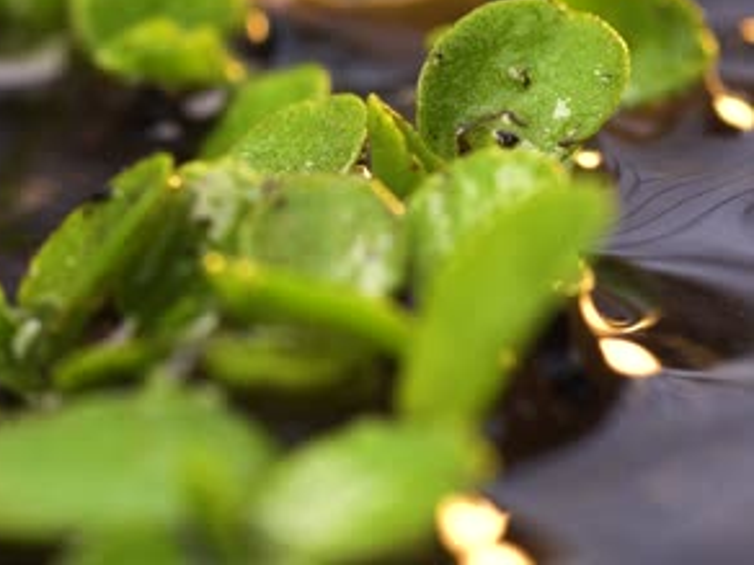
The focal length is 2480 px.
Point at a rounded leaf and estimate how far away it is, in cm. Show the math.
Location: (520, 78)
Edges: (419, 101), (626, 55)
Size in pixels = sqrt((626 - 419)^2 + (101 - 55)^2) = 212 px
Real size: about 1.2 cm
Depth = focal length * real size / size in pixels = 2480 * 1.2 / 212 = 14.0 cm
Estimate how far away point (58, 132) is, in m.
0.182
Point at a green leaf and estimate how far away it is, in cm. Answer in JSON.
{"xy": [112, 465], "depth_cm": 10.8}
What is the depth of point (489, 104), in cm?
13.8
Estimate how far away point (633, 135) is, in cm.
16.0
